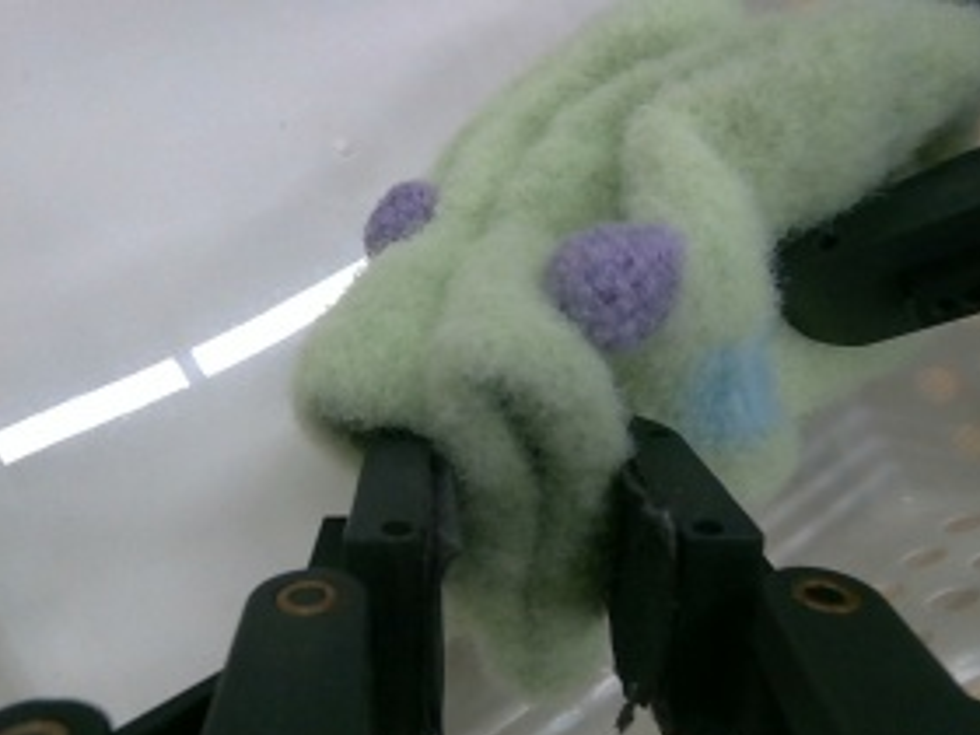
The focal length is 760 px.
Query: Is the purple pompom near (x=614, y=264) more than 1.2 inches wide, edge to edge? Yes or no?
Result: no
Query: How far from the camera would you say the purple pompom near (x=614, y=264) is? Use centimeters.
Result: The depth is 8.3 centimeters.
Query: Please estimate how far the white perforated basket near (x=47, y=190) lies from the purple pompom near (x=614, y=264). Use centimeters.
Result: Straight line: 11.2 centimeters.
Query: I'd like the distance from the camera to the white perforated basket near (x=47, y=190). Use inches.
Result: About 5.5 inches from the camera.
